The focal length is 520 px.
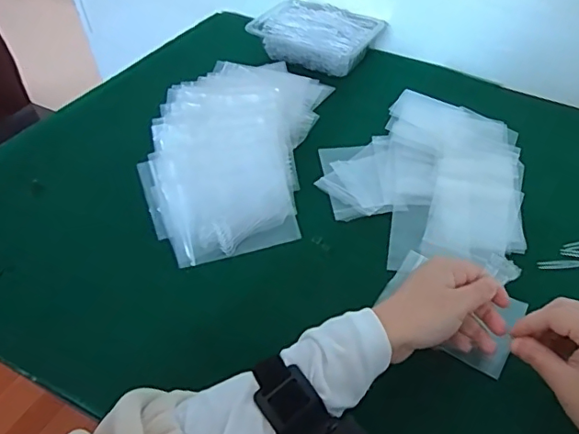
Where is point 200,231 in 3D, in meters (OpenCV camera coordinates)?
(-0.084, 0.013, 0.533)

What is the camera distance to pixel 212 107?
0.594m

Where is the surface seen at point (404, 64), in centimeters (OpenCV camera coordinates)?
(19.9, -26.3, 85.8)

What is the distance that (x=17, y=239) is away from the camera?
617 mm

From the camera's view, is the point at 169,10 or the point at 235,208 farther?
the point at 169,10

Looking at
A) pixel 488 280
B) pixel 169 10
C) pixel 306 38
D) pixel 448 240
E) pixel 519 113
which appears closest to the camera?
pixel 488 280

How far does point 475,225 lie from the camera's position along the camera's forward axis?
522 mm

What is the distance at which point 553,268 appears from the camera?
1.590 feet

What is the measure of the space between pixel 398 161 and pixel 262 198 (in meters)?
0.168

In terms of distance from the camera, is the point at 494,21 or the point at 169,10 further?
the point at 169,10

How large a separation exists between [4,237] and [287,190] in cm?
30.2

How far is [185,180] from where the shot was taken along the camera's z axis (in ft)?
1.783

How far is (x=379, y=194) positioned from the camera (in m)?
0.563

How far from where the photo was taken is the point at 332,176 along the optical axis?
588 mm

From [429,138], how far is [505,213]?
138 millimetres

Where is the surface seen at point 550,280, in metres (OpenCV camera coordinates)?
(0.253, 0.062, 0.477)

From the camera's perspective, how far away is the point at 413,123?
0.622 meters

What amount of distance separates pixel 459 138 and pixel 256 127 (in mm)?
242

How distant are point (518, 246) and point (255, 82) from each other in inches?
14.36

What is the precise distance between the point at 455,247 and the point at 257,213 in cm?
20.5

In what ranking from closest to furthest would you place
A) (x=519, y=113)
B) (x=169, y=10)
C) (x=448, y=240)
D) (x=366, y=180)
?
(x=448, y=240)
(x=366, y=180)
(x=519, y=113)
(x=169, y=10)

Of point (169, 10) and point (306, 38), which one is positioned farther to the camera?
point (169, 10)

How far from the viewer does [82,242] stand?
0.653 metres
